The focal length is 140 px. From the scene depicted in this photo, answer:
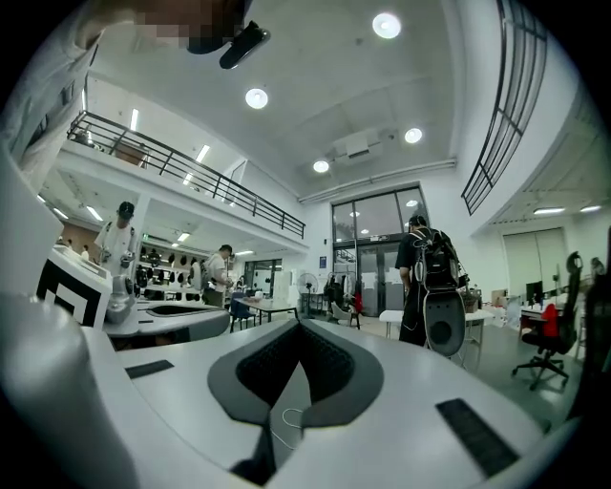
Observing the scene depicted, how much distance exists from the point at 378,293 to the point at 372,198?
351.1 centimetres

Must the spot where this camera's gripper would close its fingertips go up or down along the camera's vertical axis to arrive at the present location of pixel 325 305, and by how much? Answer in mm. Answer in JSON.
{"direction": "down", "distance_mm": 1923}

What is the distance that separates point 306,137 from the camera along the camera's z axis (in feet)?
13.608

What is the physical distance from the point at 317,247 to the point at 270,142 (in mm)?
4289

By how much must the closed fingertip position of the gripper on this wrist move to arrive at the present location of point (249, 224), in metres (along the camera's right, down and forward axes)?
(-1.409, -0.714, 3.749)

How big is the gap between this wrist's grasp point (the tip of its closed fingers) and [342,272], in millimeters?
5119

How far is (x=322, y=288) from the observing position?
5.136 metres

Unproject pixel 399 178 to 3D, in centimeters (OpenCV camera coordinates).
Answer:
(350.7, -250.2, 422.0)

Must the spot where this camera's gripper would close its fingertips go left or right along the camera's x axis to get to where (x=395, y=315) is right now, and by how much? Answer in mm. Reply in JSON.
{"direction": "right", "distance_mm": 1141}

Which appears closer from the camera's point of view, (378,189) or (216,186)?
(216,186)

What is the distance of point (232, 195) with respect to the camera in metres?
3.717

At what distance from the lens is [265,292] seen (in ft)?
20.335

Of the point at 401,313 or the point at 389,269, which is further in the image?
the point at 389,269

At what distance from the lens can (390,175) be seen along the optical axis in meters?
4.249

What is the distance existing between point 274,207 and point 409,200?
473.3 cm

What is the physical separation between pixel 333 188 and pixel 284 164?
2189 millimetres

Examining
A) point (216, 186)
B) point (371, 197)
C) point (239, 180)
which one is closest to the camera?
point (216, 186)

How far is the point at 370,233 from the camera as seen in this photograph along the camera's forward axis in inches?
189.55

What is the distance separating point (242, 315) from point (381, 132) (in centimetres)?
636.3

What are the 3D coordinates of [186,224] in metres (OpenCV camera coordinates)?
(-3.078, -0.644, 3.279)

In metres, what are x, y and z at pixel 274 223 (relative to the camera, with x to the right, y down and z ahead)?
(-0.891, -0.875, 4.826)

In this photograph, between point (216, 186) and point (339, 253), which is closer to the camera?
point (216, 186)

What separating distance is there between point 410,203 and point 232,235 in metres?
5.968

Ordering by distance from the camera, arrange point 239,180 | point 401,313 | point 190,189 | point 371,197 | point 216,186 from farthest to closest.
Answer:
point 371,197, point 239,180, point 216,186, point 190,189, point 401,313

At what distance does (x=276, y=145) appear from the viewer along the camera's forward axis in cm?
446.9

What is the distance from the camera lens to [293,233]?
5.454 metres

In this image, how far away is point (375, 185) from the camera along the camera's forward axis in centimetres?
468.5
